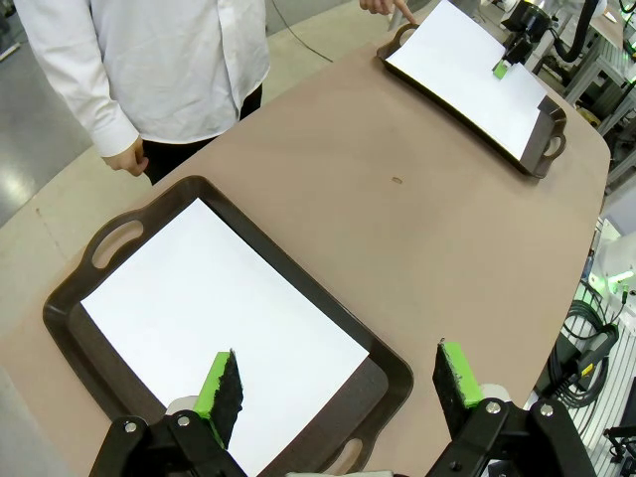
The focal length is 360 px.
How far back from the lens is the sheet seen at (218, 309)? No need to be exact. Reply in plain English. 41 centimeters or so.
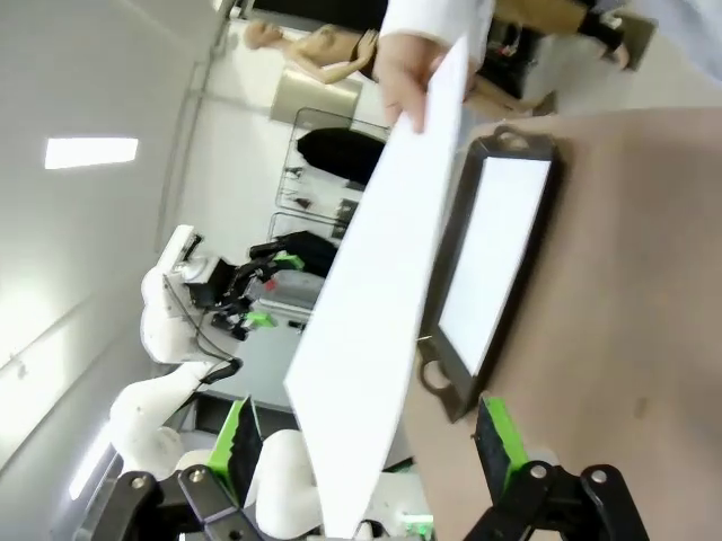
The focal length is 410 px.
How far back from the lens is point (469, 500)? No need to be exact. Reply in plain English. 46 centimeters or so.
